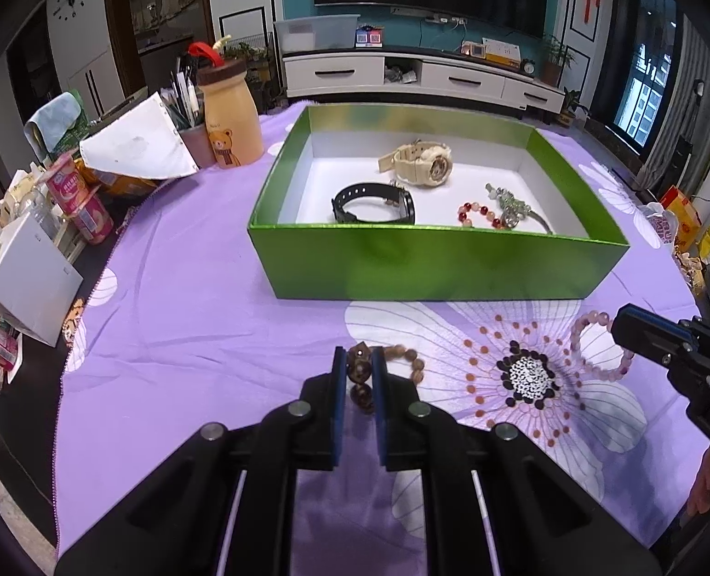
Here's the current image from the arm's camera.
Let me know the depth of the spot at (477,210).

approximately 10.2 in

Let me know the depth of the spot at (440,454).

approximately 2.4 in

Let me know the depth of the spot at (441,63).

approximately 50.1 in

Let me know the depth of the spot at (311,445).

approximately 2.7 in

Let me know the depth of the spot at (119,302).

approximately 7.9 in

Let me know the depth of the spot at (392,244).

approximately 6.1 in

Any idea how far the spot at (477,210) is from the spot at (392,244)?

approximately 6.2 in

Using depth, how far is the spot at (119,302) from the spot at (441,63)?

approximately 75.7 in

